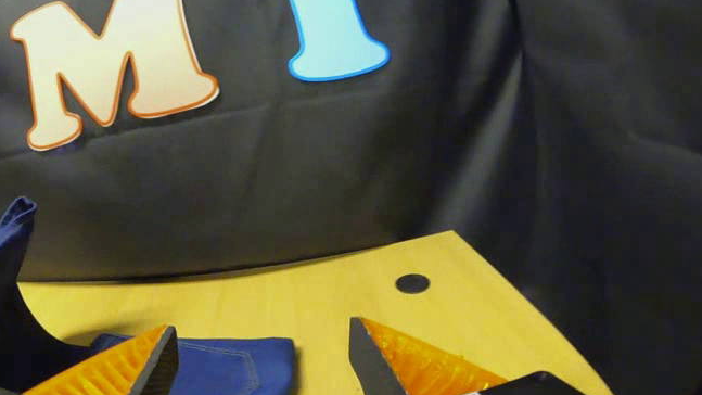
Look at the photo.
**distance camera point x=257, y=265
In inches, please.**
I'd say 25.6 inches.

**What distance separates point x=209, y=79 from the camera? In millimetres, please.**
497 millimetres or so.

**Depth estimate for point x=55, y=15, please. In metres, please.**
Roughly 0.372 metres from the viewpoint.

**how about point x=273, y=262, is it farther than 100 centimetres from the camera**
no

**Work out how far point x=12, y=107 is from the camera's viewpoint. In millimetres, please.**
Maybe 386 millimetres.

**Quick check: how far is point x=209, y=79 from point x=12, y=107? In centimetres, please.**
Somewhere around 40.4 centimetres.

